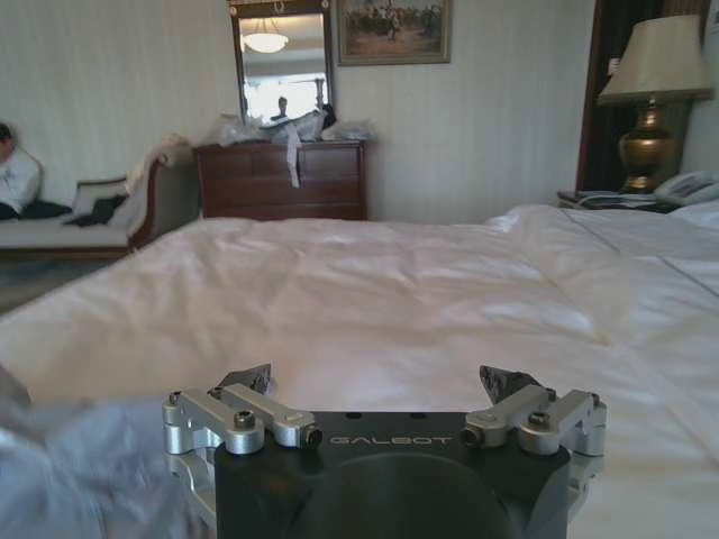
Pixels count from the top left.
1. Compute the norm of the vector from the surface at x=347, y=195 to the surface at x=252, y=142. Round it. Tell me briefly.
Approximately 0.8 m.
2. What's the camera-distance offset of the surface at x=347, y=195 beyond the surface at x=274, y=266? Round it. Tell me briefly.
Approximately 1.9 m.
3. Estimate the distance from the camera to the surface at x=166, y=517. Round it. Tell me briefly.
Approximately 0.4 m.
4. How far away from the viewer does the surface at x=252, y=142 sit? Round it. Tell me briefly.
About 3.0 m.
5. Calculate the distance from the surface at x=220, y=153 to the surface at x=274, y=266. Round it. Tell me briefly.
Best guess: 2.2 m.
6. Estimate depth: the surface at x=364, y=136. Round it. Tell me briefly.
2.9 m from the camera.
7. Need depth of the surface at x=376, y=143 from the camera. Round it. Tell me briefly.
3.4 m from the camera.
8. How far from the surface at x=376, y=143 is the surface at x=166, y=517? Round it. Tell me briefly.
The distance is about 3.3 m.
